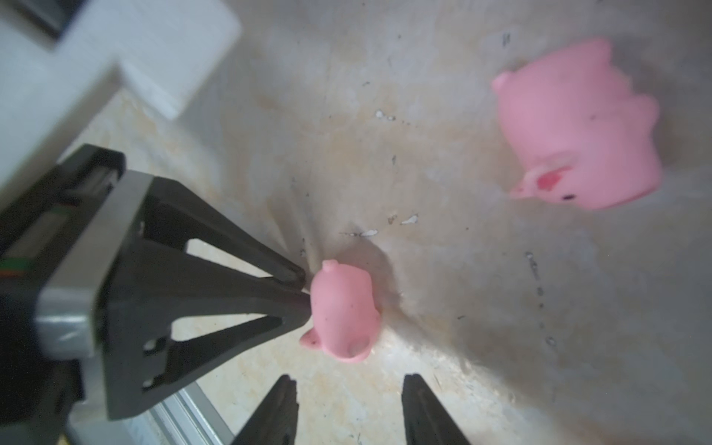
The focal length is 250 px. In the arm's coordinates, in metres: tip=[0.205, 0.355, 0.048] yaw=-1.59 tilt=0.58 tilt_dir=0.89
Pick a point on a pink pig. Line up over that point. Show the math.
Pink pig: pixel (347, 317)
Where the gripper would land: (394, 334)
Offset right in the image ≈ -0.013 m
Offset up in the image ≈ 0.015 m
Image right, in the arm's axes = (cos(yaw), sin(yaw)) = (cos(-1.59), sin(-1.59)) = (-0.019, -1.000)
Image up, in the arm's axes = (-sin(yaw), cos(yaw)) = (1.000, -0.019)
Move = offset right × image right + offset up × image up = -0.013 × (-0.019, -1.000) + 0.015 × (1.000, -0.019) = (0.015, 0.013) m
Goal = tip + move = (0.205, 0.355) + (0.015, 0.013) = (0.220, 0.368) m
Length of the move = √(0.015² + 0.013²) = 0.01985 m
Lined up already (within 0.02 m)? 0.01985 < 0.02, so yes
